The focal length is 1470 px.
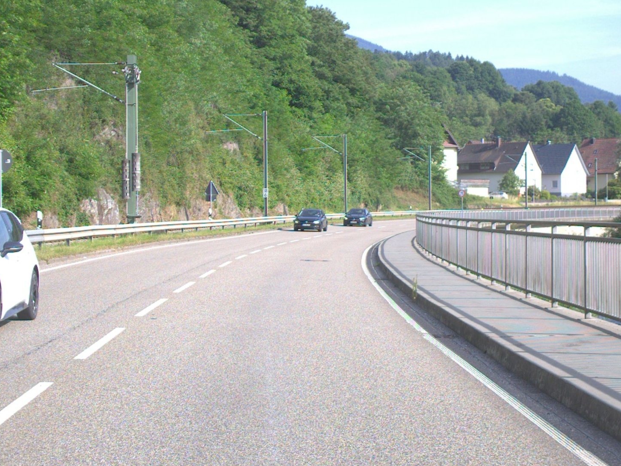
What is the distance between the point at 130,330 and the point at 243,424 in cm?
790

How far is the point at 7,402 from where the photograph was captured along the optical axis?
11.3 metres

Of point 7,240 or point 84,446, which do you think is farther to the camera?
point 7,240

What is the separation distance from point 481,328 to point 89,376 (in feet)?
19.1

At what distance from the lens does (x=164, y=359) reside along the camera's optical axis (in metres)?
14.8

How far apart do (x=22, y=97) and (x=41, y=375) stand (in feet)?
192

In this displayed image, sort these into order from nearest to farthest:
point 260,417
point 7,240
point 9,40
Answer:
point 260,417 < point 7,240 < point 9,40

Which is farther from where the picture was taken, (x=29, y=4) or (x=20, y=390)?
(x=29, y=4)

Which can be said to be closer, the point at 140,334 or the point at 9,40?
the point at 140,334

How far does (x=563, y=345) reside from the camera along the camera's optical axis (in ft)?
49.3

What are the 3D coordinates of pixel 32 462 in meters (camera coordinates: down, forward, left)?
(1.36, 8.75, 1.66)

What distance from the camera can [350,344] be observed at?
1702cm

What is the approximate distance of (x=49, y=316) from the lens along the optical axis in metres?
20.1

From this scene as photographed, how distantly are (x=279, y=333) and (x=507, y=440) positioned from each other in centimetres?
834

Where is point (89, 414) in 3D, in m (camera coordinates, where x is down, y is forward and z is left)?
(1.33, 10.84, 1.64)

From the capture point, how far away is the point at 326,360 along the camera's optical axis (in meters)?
15.0

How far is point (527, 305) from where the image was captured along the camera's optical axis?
21116 mm

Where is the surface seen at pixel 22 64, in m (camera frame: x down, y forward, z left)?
(-7.96, 69.40, 13.68)

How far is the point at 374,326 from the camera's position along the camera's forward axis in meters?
19.5

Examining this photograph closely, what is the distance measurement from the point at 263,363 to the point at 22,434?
16.5ft

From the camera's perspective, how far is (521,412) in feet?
37.3

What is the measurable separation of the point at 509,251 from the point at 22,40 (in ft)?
163

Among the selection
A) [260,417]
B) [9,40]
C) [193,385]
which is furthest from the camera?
[9,40]
